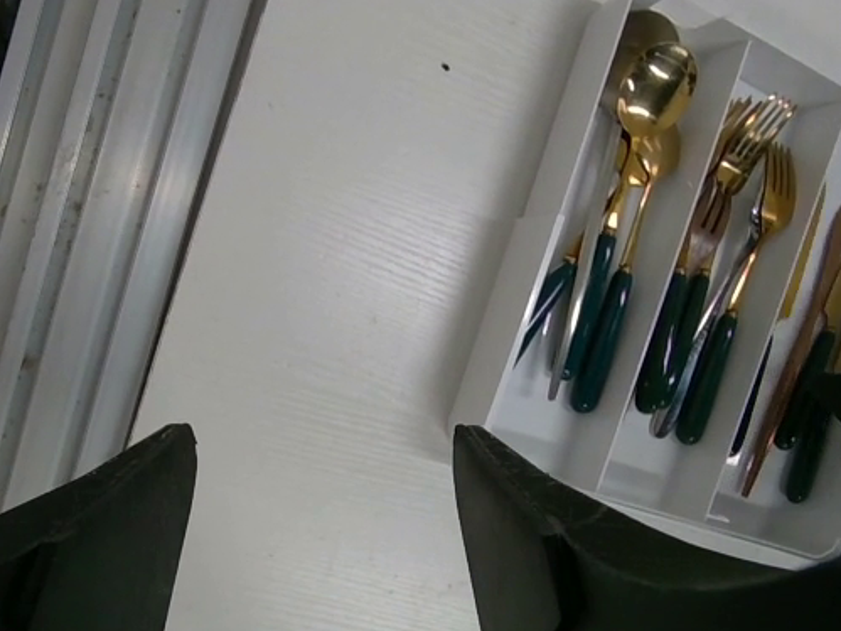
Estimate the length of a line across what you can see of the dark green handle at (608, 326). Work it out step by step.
Real span ~ 8.3 cm
Endpoints: (579, 410), (629, 270)
Span in pixels = sqrt((629 - 579)**2 + (410 - 270)**2) = 149 px
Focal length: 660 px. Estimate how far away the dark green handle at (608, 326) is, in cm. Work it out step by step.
Distance = focal length * real span / span in pixels = 660 * 8.3 / 149 = 36.8 cm
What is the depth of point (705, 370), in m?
0.40
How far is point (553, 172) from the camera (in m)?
0.35
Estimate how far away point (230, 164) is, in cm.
32.5
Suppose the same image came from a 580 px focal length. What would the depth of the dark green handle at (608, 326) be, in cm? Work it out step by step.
Distance = focal length * real span / span in pixels = 580 * 8.3 / 149 = 32.3 cm
